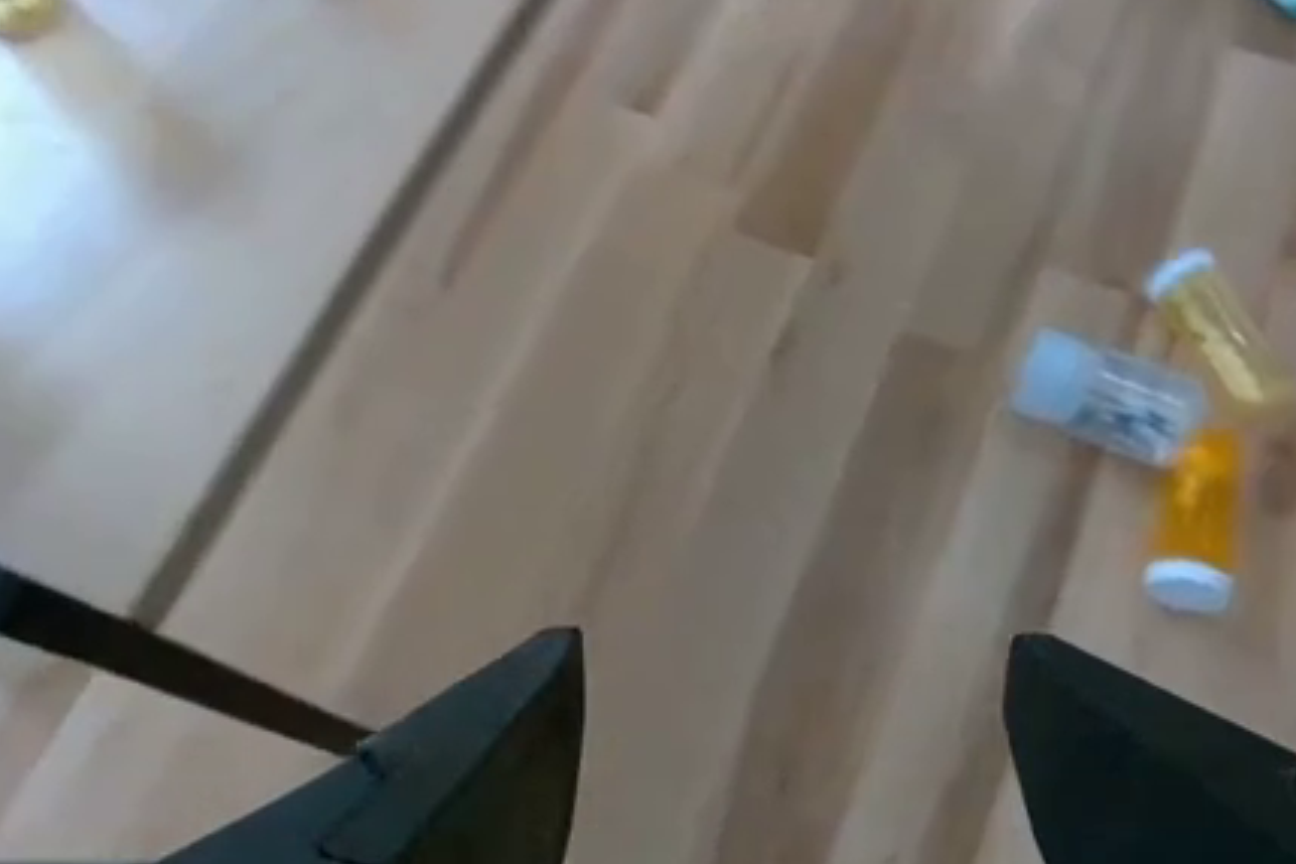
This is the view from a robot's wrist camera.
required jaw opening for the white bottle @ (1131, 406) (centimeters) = 3.4
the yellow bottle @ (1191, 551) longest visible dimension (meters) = 0.064
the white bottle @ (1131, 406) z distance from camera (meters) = 0.355
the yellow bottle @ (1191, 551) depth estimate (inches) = 13.2
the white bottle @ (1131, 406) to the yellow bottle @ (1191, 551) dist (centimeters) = 5.7
